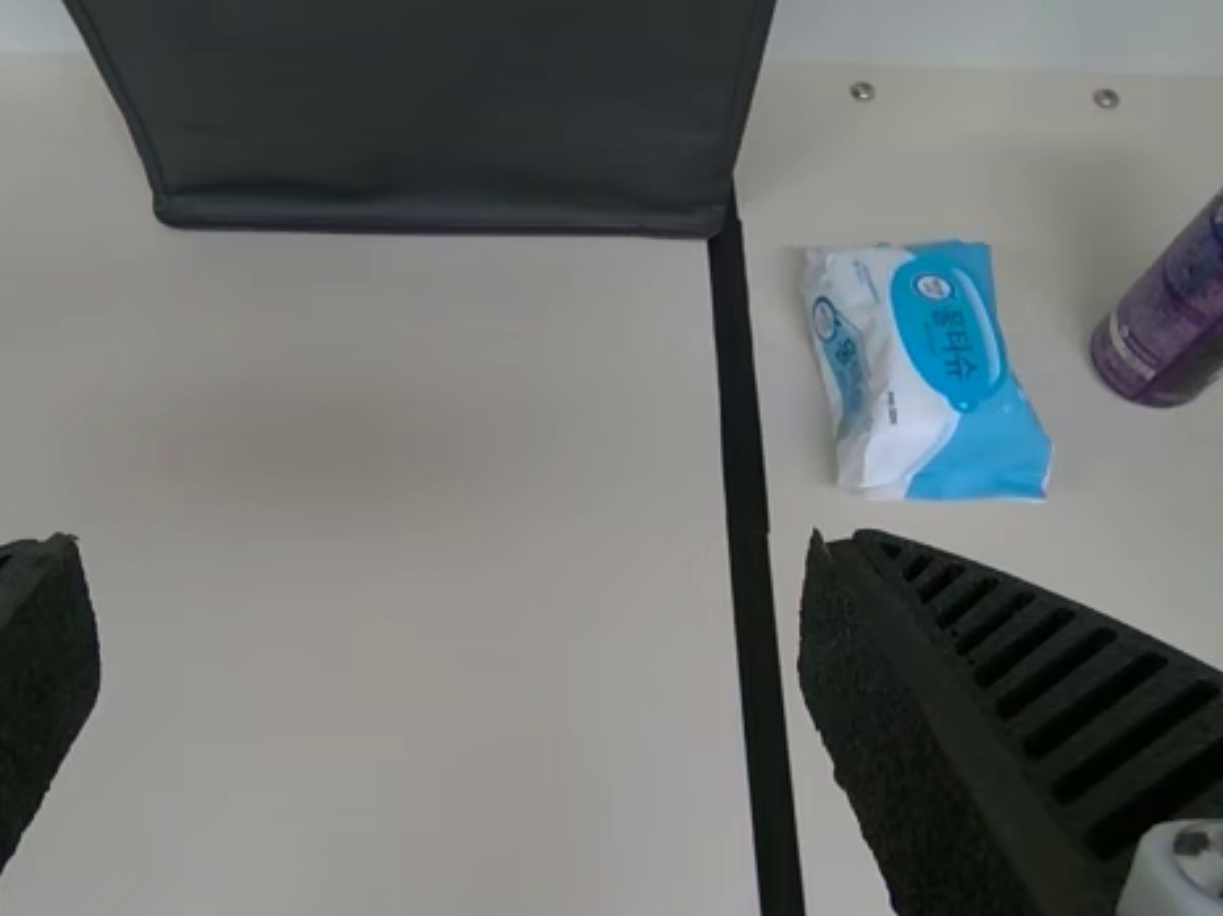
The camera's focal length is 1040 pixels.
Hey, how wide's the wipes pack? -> 7.8 centimeters
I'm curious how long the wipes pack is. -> 11.8 centimeters
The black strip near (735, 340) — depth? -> 51.5 centimeters
